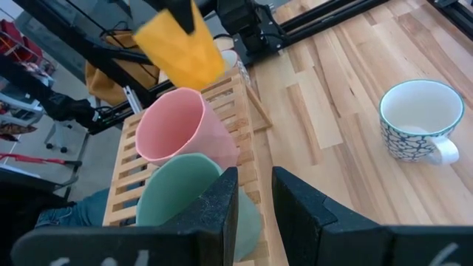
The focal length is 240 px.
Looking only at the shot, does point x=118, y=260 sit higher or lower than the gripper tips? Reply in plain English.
In the shot, point x=118, y=260 appears lower than the gripper tips.

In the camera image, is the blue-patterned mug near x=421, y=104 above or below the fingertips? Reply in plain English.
In the camera image, the blue-patterned mug near x=421, y=104 is above the fingertips.

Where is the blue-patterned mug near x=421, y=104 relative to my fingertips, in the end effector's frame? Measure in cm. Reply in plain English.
The TCP reaches the blue-patterned mug near x=421, y=104 after a tool-frame translation of 24.5 cm right, 2.0 cm down and 22.1 cm forward.

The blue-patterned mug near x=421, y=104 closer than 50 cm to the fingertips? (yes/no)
Yes

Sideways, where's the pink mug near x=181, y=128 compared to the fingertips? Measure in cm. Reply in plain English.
Lining my fingers up with the pink mug near x=181, y=128 takes a sideways move of 7.5 cm left.

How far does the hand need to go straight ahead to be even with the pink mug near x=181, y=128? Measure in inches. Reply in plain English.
The forward distance from the fingertips along the gripper's axis to the pink mug near x=181, y=128 is 6.9 in.

